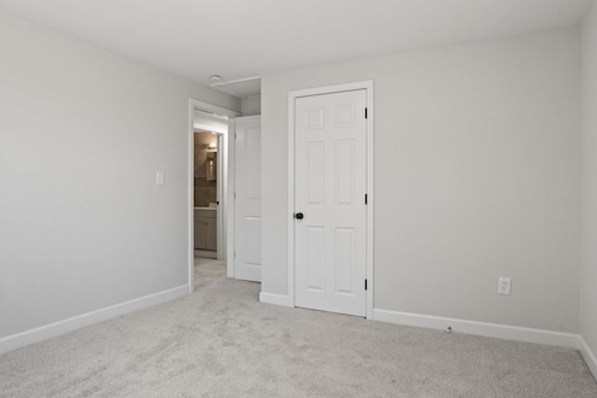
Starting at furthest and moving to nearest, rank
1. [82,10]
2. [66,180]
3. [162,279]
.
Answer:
[162,279] > [66,180] > [82,10]

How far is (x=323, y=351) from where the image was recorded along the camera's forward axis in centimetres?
272

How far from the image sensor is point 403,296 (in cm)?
332

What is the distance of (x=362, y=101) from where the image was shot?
346 cm

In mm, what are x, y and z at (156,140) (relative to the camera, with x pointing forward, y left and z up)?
(3892, 1403, 579)

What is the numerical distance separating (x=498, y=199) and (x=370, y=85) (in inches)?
56.8

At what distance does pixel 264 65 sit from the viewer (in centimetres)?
370

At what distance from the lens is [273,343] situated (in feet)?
9.44

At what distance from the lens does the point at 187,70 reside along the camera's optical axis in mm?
3909

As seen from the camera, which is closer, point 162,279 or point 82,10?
point 82,10

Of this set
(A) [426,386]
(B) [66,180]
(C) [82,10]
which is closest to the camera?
(A) [426,386]

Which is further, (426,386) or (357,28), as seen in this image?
(357,28)

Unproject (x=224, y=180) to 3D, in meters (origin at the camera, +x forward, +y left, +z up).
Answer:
(6.04, 1.13, 0.29)

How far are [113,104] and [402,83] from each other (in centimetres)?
252

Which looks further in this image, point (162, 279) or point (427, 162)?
point (162, 279)

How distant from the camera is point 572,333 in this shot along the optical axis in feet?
8.94

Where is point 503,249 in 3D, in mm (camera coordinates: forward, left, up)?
(2932, -1586, -387)

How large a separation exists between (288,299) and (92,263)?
178 cm

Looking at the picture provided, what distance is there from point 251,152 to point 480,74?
275cm

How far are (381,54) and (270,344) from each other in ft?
8.38

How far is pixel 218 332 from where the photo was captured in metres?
3.10

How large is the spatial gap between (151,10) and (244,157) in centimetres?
240

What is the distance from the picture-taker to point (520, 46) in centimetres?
285
